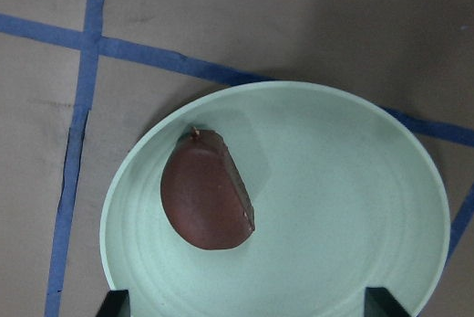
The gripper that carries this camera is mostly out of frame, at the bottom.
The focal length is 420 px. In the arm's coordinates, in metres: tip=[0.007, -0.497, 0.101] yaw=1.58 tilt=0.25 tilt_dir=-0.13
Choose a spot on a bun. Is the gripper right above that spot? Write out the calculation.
Bun: at (205, 201)
Where the gripper would land: (239, 218)
Offset right in the picture ≈ -0.018 m
Offset up in the picture ≈ 0.010 m
Picture right, in the arm's axes = (cos(yaw), sin(yaw)) = (cos(1.58), sin(1.58)) = (-0.009, 1.000)
Picture up, in the arm's axes = (-sin(yaw), cos(yaw)) = (-1.000, -0.009)
Move = offset right * picture right + offset up * picture up = -0.018 * (-0.009, 1.000) + 0.010 * (-1.000, -0.009) = (-0.010, -0.018) m
Target = tip + move = (0.007, -0.497) + (-0.010, -0.018) = (-0.003, -0.515) m
Distance to move = sqrt((-0.010)^2 + (-0.018)^2) = 0.021 m
Lined up (within 0.02 m)? 0.021 >= 0.02, so no
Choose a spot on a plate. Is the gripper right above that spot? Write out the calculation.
Plate: at (346, 203)
Where the gripper would land: (239, 218)
Offset right in the picture ≈ 0.066 m
Offset up in the picture ≈ -0.010 m, ignoring height (the point only appears above the landing spot because of the viewpoint)
Picture right, in the arm's axes = (cos(yaw), sin(yaw)) = (cos(1.58), sin(1.58)) = (-0.009, 1.000)
Picture up, in the arm's axes = (-sin(yaw), cos(yaw)) = (-1.000, -0.009)
Move = offset right * picture right + offset up * picture up = 0.066 * (-0.009, 1.000) + (-0.010) * (-1.000, -0.009) = (0.009, 0.066) m
Target = tip + move = (0.007, -0.497) + (0.009, 0.066) = (0.016, -0.431) m
Distance to move = sqrt(0.009^2 + 0.066^2) = 0.067 m
Lined up (within 0.02 m)? 0.067 >= 0.02, so no
